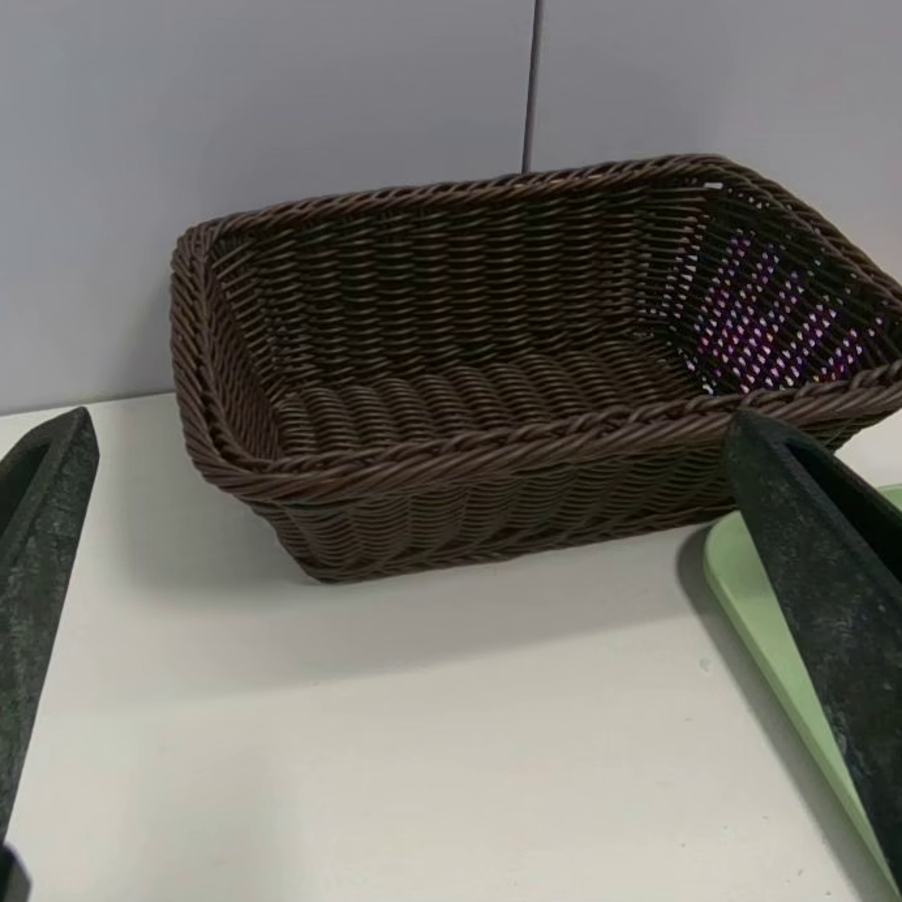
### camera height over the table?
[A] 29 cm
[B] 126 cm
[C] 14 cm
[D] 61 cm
A

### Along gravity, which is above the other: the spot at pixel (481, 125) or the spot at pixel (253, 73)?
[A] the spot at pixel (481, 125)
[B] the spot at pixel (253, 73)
B

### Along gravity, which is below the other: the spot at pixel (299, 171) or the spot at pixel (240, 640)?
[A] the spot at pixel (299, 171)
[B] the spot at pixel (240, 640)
B

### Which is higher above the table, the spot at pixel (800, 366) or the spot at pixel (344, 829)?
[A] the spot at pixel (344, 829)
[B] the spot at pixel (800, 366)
B

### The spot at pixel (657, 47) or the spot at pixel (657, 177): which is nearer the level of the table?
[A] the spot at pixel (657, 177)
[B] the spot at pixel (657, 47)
A

